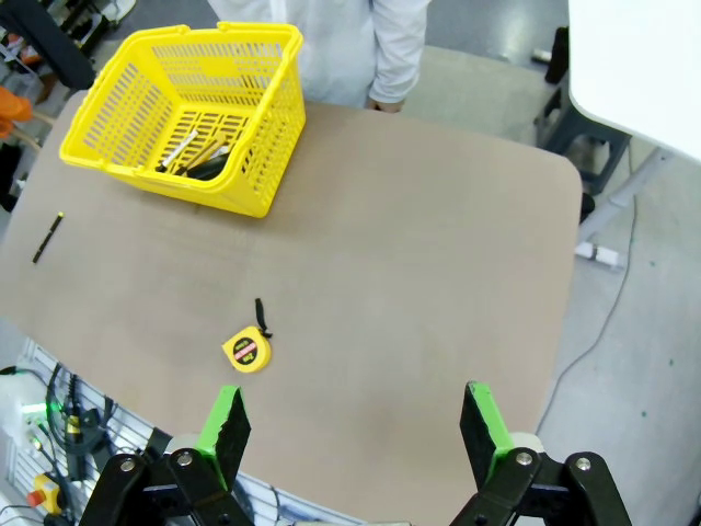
the slim yellow-and-black utility knife at pixel (202, 153) depth (from camera): 64.0 cm
depth of point (641, 114): 55.7 cm
point (485, 87) vs point (259, 441) nearer: Point (259, 441)
point (84, 276) depth estimate: 64.0 cm
point (20, 379) depth (from camera): 71.3 cm
direct distance the slim yellow-and-black utility knife at pixel (202, 153)–point (20, 379): 73.3 cm
depth reading for point (164, 149): 66.4 cm
